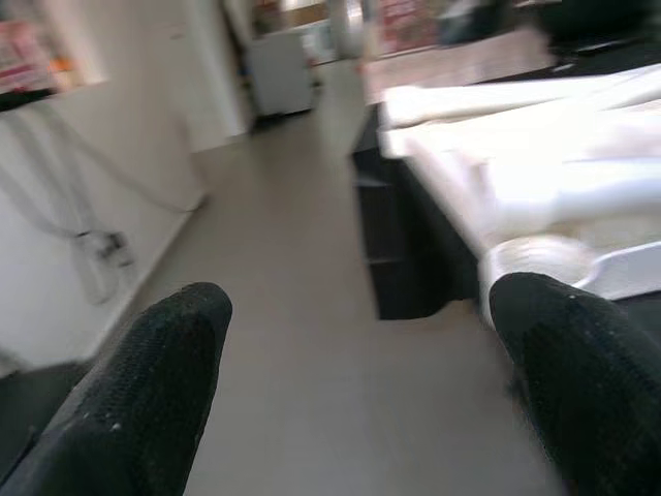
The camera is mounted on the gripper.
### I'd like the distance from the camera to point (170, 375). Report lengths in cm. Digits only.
7.0

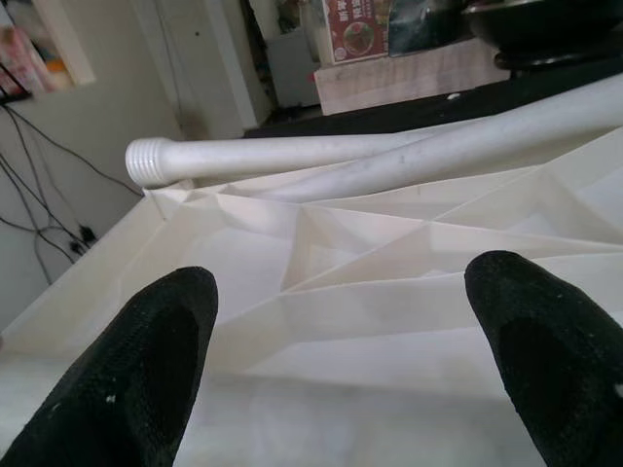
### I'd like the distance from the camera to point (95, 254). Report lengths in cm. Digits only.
26.5

